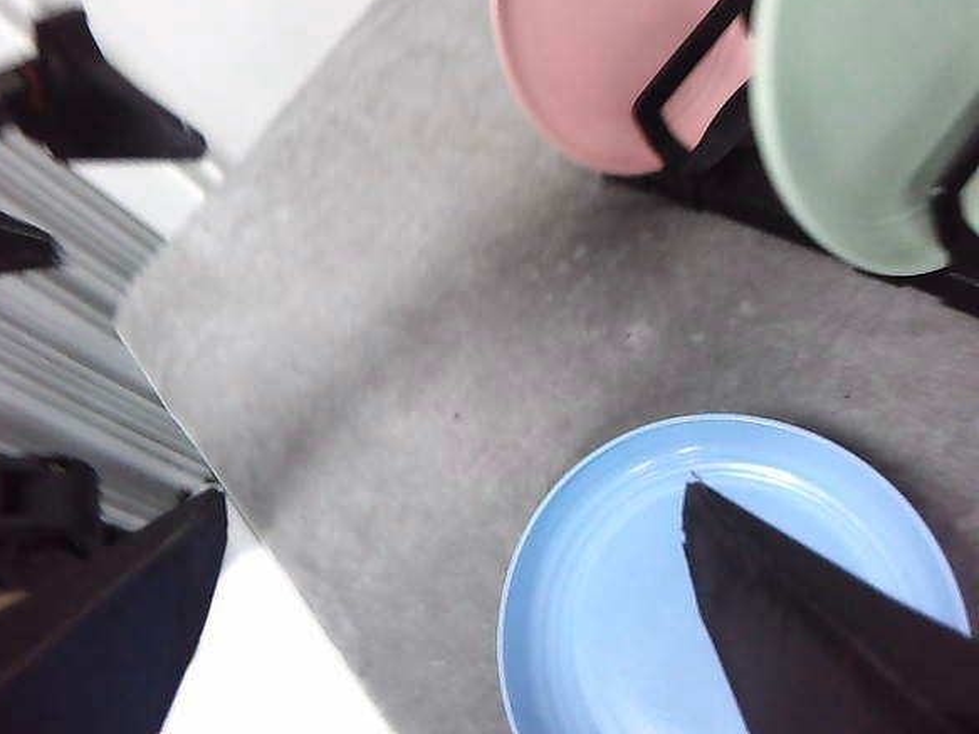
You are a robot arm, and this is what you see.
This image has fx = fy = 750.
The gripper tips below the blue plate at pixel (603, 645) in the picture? No.
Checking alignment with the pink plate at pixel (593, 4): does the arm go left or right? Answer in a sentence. With respect to the fingers, the pink plate at pixel (593, 4) is located on the right.
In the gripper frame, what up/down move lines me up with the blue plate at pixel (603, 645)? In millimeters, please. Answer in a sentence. The gripper's vertical error to the blue plate at pixel (603, 645), expressed in its own frame, is 201 millimeters down.
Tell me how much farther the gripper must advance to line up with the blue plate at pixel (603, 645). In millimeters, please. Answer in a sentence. The approach depth from the fingertips to the blue plate at pixel (603, 645) is about 180 millimeters.
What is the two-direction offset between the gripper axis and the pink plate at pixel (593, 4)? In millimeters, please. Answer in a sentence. To center the pink plate at pixel (593, 4) on the tool axis, the gripper moves 83 millimeters right and 89 millimeters up.
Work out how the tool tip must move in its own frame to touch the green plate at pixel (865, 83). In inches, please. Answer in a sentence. The hand-frame displacement from the fingertips to the green plate at pixel (865, 83) is 7 inches right, 2 inches up and 10 inches forward.
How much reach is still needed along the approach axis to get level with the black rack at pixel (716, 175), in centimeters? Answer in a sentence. In the gripper's forward direction, the gap from the tips to the black rack at pixel (716, 175) measures 36 centimeters.
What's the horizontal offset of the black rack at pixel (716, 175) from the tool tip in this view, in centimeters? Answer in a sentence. Lining my fingers up with the black rack at pixel (716, 175) takes a sideways move of 16 centimeters right.
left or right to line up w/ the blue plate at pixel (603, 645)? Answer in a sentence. Horizontally, the blue plate at pixel (603, 645) is offset from the gripper to the right.
